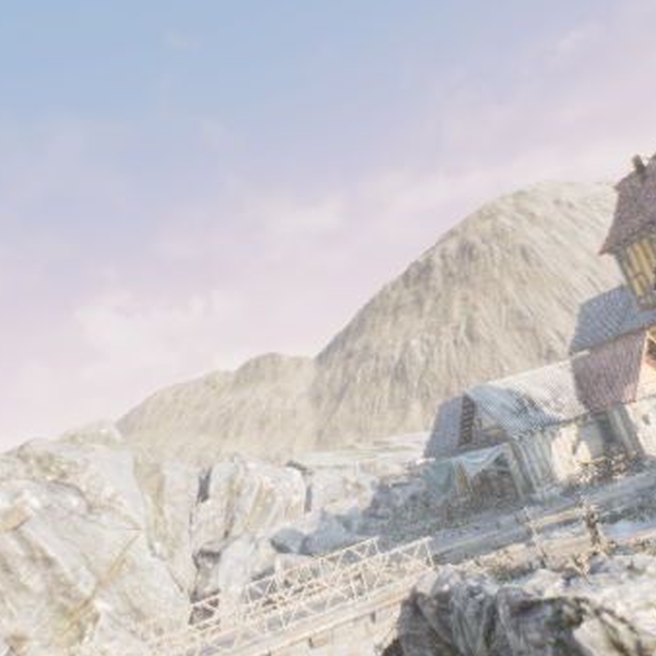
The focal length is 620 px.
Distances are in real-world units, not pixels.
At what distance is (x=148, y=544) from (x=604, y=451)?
85.9 feet

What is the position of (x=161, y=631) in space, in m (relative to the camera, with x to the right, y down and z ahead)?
(-9.04, 16.47, 32.70)

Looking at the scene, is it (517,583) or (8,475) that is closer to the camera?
(517,583)

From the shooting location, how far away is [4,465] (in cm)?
3621

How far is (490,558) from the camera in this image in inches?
814

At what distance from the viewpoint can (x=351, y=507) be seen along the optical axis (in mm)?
41943

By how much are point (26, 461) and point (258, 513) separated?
1518cm

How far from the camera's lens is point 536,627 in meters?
14.6

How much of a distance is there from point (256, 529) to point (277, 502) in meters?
2.81

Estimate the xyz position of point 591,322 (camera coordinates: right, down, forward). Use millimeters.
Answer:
(16866, -269, 40947)

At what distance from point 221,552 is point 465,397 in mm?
16960

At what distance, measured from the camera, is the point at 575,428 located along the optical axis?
33638mm

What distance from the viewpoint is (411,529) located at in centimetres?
3502

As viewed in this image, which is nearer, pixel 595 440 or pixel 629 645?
pixel 629 645

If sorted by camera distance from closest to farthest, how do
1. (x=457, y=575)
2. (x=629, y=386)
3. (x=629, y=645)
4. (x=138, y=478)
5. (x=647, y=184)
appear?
(x=629, y=645)
(x=457, y=575)
(x=647, y=184)
(x=629, y=386)
(x=138, y=478)

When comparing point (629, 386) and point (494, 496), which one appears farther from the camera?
point (494, 496)

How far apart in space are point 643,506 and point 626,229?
11482 millimetres

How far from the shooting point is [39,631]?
96.3ft

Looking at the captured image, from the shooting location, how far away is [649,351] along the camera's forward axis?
3340cm

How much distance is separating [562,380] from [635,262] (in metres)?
10.8

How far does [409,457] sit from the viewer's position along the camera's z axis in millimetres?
50974

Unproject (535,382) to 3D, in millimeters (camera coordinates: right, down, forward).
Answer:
(11593, 3150, 35598)

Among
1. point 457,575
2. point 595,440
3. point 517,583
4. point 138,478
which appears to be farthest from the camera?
point 138,478
